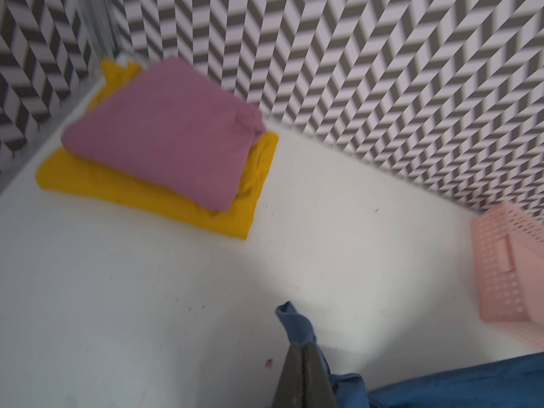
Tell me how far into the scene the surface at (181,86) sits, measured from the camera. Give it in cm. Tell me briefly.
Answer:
The depth of the surface at (181,86) is 34.4 centimeters.
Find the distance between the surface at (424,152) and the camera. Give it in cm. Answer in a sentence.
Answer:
The image puts the surface at (424,152) at a depth of 47.2 centimeters.
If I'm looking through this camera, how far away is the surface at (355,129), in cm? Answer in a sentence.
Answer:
The camera is separated from the surface at (355,129) by 46.2 centimeters.
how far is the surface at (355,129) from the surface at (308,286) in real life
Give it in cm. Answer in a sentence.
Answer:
Measured in 3D, the distance from the surface at (308,286) to the surface at (355,129) is 30.8 centimeters.
